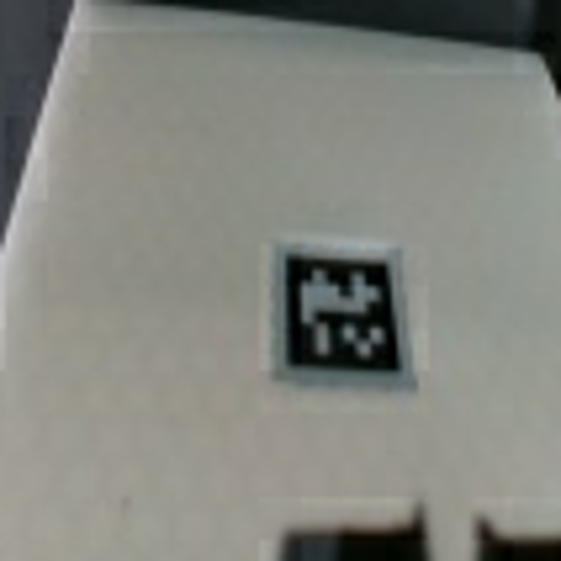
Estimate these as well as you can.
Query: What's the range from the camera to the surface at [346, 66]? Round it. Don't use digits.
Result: Twenty centimetres.
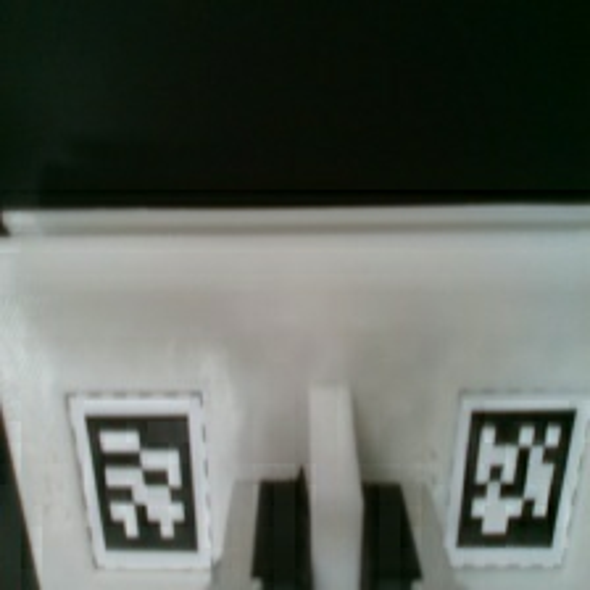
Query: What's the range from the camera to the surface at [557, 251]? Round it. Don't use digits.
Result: Ten centimetres.
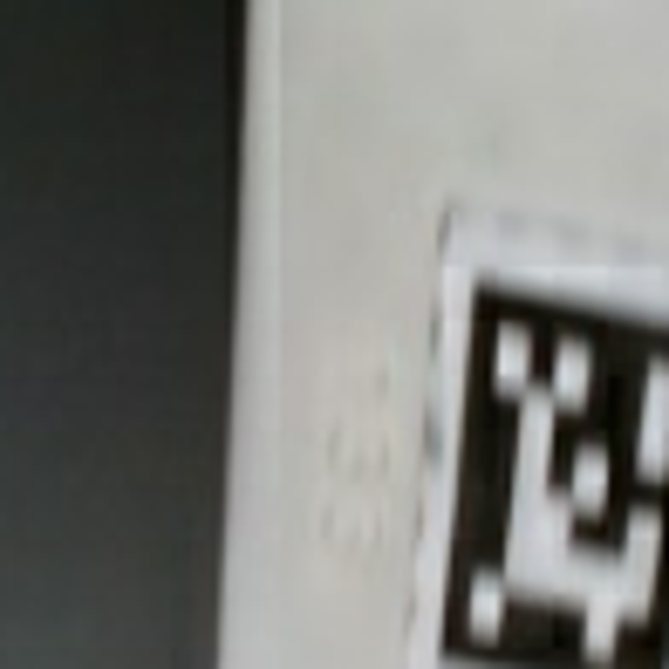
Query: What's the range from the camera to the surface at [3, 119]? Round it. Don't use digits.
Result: Twelve centimetres.
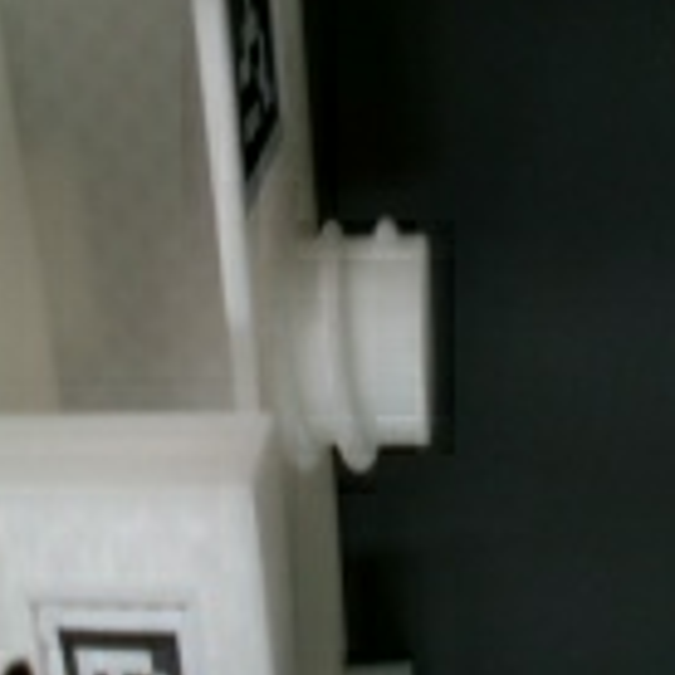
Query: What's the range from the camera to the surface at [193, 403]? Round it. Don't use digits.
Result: Eighteen centimetres.
